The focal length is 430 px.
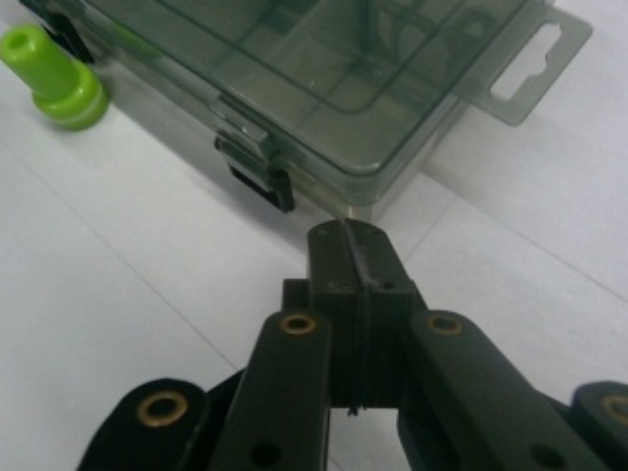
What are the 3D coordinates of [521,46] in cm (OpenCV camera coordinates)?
(6.0, -5.5, 12.4)

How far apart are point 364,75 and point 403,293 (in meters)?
0.12

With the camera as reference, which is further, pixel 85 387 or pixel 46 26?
pixel 46 26

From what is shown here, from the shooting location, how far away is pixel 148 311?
5.80 inches

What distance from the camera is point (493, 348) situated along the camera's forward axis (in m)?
0.07

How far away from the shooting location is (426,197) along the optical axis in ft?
0.49

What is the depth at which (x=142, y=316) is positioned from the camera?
0.482 feet

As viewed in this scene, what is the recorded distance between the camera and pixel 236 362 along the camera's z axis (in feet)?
0.45

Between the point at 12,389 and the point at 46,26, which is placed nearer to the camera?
the point at 12,389

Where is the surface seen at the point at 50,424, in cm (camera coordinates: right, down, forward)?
(-8.7, 6.3, 13.8)

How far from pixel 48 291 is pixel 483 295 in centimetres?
15.3

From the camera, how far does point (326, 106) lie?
0.11 meters

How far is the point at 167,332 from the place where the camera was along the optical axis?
0.473 ft

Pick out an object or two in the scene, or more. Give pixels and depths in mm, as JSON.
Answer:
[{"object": "latch", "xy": [73, 40], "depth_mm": 172}]

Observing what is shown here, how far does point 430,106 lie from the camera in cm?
10.8

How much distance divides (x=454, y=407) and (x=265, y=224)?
0.353ft

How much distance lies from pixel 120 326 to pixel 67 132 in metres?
0.09
